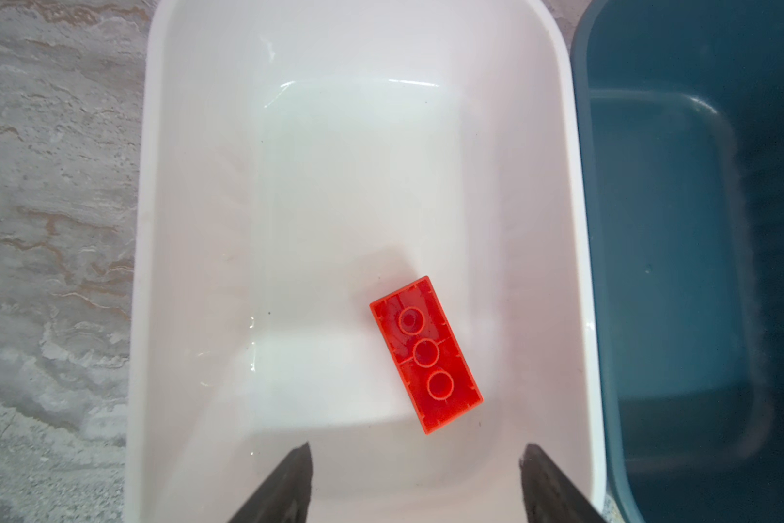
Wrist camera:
With sorted(objs, key=lambda o: o.x), would the teal tub near (729,87) appear after or before a detection at the image's centre column?

after

Is the horizontal gap from the teal tub near (729,87) to the left edge bigger than half the image width?

yes

